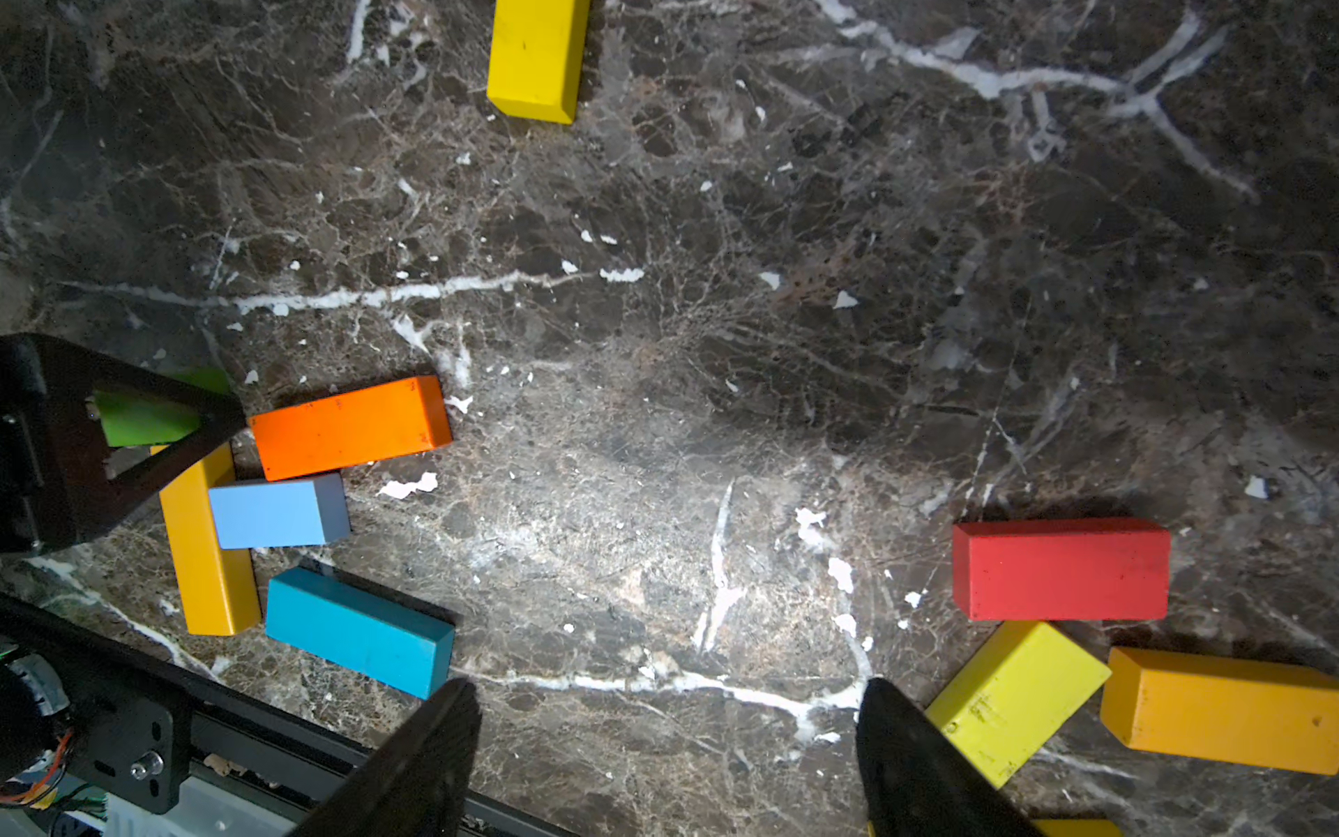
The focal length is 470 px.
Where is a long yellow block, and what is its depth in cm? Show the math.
Pixel: (537, 27)
Edge pixels: (491, 51), (581, 62)
Apparent size = √((581 - 491)² + (62 - 51)²) = 91 px
Real size ≈ 3.3 cm
Distance from the camera = focal length × real size / apparent size = 470 × 3.3 / 91 = 17.0 cm
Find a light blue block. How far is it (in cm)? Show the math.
Pixel: (332, 620)
Edge pixels: (268, 596), (448, 666)
Apparent size = √((448 - 268)² + (666 - 596)²) = 193 px
Real size ≈ 9.4 cm
Distance from the camera = focal length × real size / apparent size = 470 × 9.4 / 193 = 22.9 cm
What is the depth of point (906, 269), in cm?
16.8
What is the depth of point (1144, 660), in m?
0.166
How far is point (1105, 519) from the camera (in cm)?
16.6
